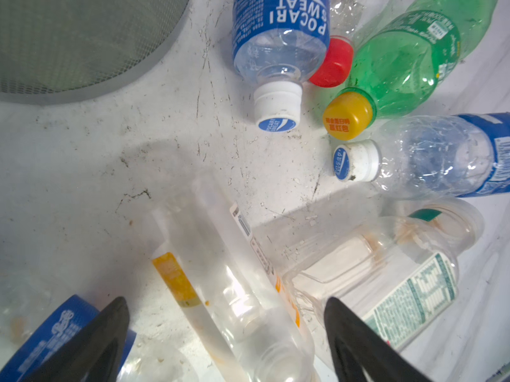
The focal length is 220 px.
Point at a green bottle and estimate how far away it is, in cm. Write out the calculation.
Location: (407, 59)
Edges: (381, 29), (433, 90)
Span in the image = √((433 − 381)² + (90 − 29)²) = 80 px
Physical span ≈ 5.6 cm
Depth = focal length × physical span / span in the image = 220 × 5.6 / 80 = 15.4 cm
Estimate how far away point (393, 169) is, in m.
0.164
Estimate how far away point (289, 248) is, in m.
0.177
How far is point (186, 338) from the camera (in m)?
0.154
